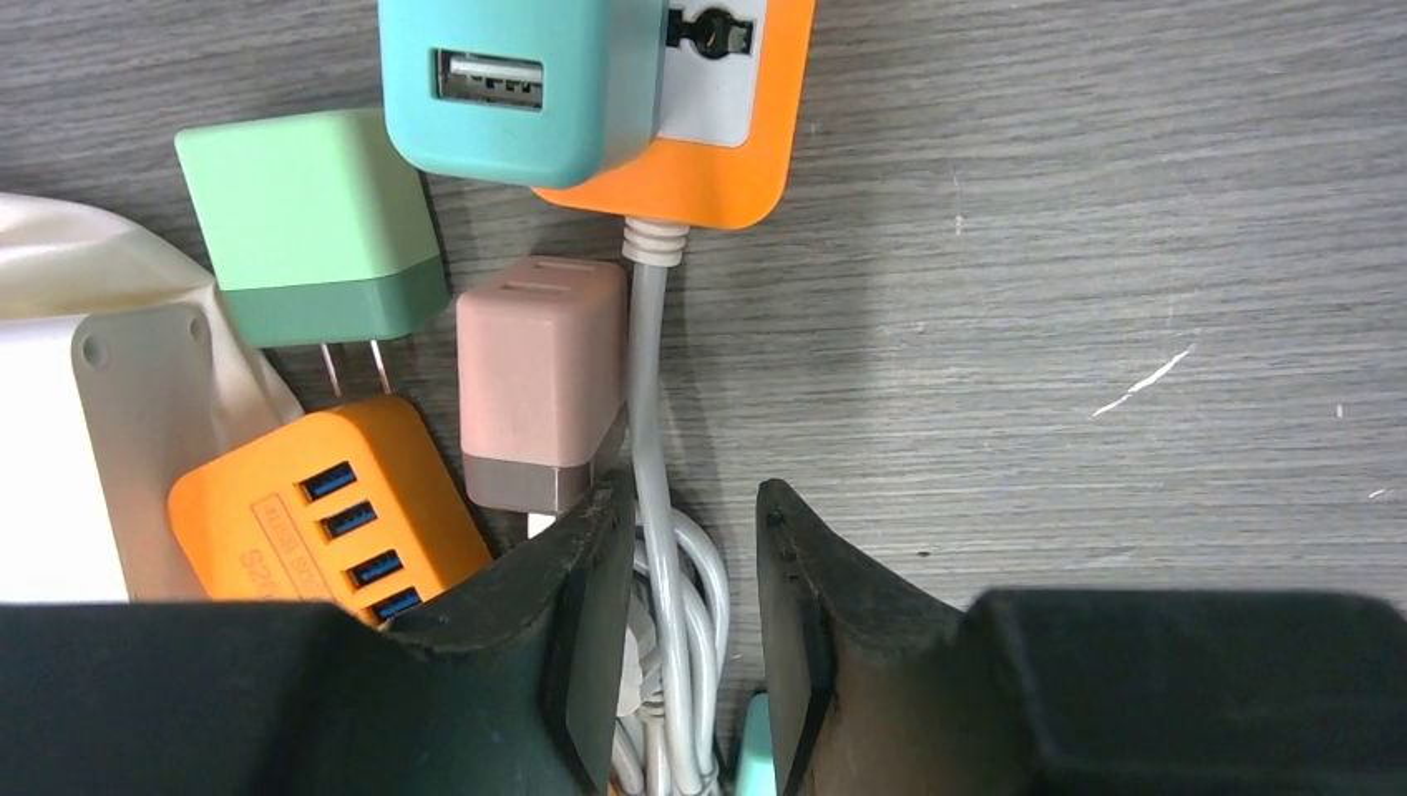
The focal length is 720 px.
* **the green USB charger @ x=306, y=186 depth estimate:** 13.8 centimetres
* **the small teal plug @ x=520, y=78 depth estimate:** 7.8 centimetres
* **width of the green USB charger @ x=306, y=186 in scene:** 4.5 centimetres
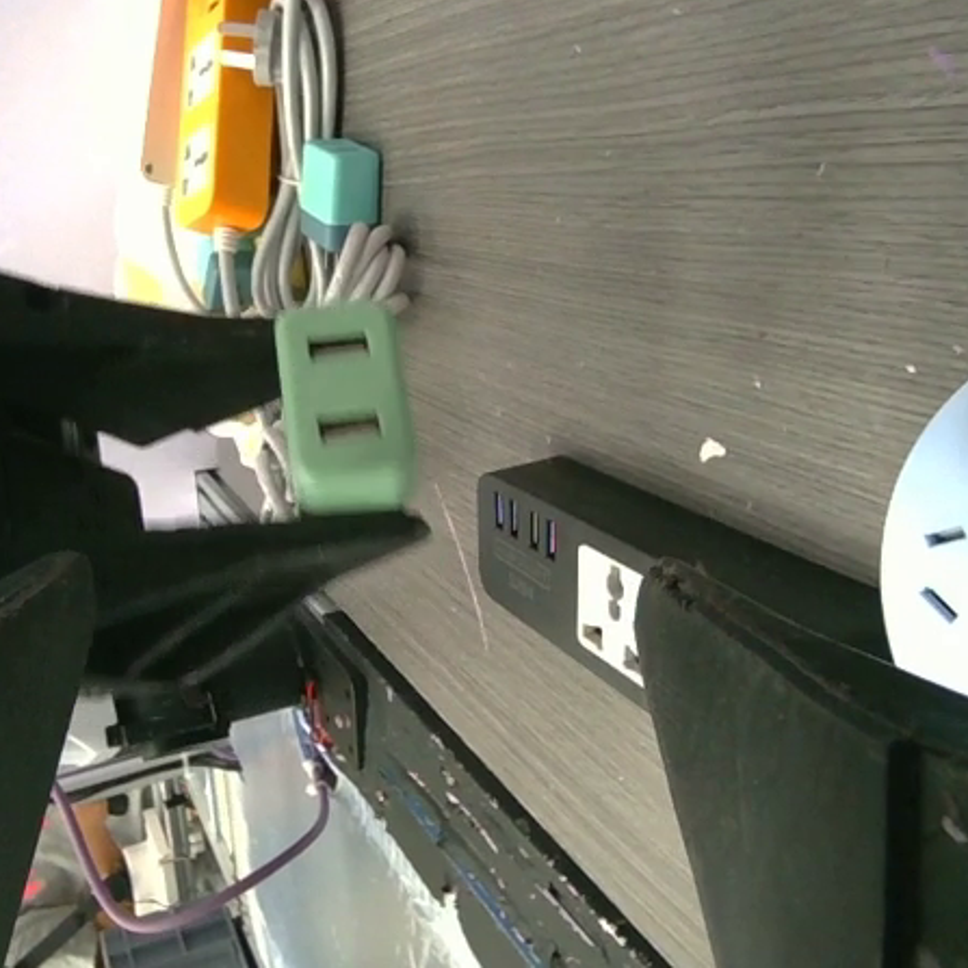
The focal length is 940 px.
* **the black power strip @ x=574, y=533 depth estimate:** 28.2 centimetres
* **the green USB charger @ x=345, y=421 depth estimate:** 19.2 centimetres
